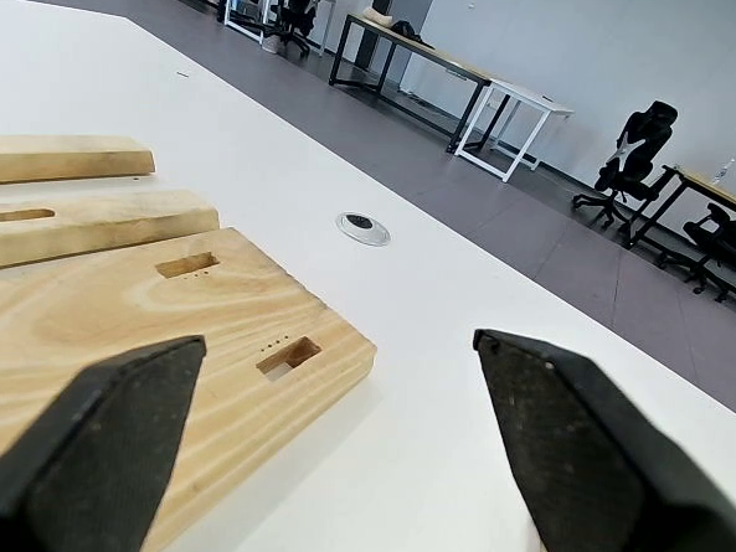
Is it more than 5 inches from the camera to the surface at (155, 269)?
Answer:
yes
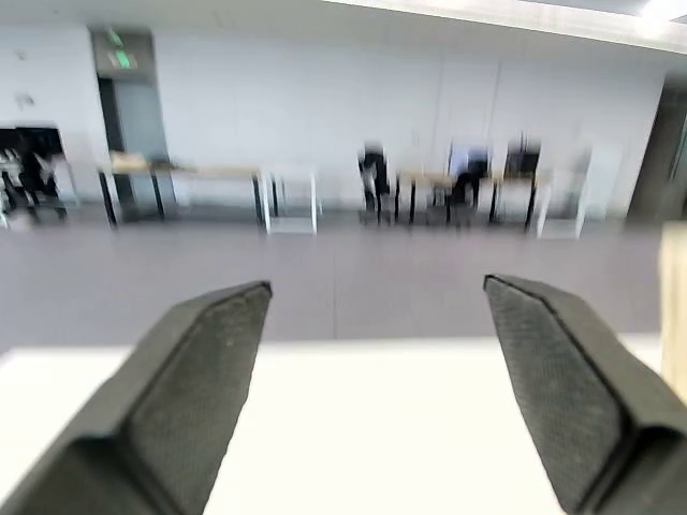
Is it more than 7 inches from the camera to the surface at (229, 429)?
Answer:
no
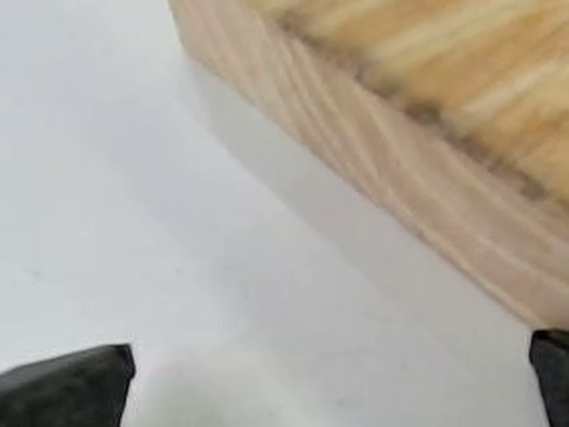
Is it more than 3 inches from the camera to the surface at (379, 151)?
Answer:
yes
